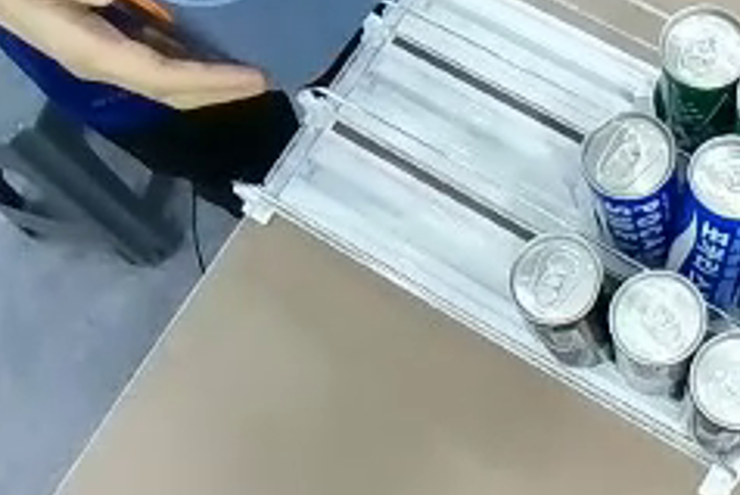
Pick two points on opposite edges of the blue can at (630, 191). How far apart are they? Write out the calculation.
Actual span ≈ 4.5 cm
Opposite edges: (596, 197), (679, 184)
Span in the image = √((679 − 596)² + (197 − 184)²) = 84 px
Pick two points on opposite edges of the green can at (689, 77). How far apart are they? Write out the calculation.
Actual span ≈ 4.3 cm
Opposite edges: (661, 76), (738, 81)
Span in the image = √((738 − 661)² + (81 − 76)²) = 77 px
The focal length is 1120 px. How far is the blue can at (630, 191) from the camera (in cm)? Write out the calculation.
Depth = focal length × actual span / span in the image = 1120 × 4.5 / 84 = 60.0 cm
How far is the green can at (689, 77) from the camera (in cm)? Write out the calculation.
Depth = focal length × actual span / span in the image = 1120 × 4.3 / 77 = 62.5 cm
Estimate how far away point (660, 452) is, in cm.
67.8
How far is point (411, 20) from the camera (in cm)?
79.7
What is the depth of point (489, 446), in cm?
70.0
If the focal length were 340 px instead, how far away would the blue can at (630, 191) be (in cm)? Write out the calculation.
Depth = focal length × actual span / span in the image = 340 × 4.5 / 84 = 18.2 cm
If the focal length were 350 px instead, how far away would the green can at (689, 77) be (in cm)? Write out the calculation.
Depth = focal length × actual span / span in the image = 350 × 4.3 / 77 = 19.5 cm
